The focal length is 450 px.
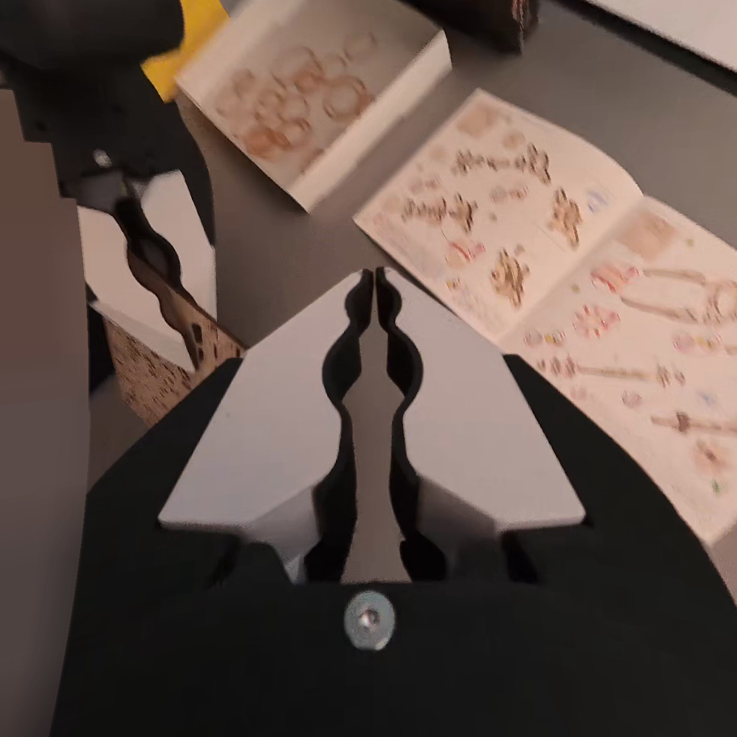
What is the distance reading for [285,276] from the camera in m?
0.352

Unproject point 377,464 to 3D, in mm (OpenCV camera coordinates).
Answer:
(7, 61, 311)

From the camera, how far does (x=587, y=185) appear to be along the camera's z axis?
0.270 metres

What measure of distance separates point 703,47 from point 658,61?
0.026 meters

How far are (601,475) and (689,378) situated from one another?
0.238 m

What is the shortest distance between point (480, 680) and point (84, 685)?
0.040 meters

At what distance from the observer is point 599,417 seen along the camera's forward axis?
27.0 cm

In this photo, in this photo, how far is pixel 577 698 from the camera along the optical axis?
0.160ft

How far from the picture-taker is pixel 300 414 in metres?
0.084

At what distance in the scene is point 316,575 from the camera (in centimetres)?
31.3

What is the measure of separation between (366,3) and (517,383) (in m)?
0.416

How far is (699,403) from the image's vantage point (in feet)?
0.836

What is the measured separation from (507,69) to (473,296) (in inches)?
7.39

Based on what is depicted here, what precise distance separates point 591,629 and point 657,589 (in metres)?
0.014

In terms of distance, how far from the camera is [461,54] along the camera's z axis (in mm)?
326

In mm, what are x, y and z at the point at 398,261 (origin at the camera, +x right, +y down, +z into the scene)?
(22, -80, 313)

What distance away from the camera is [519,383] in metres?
0.089

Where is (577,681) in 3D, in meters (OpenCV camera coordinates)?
(0.022, 0.031, 0.050)
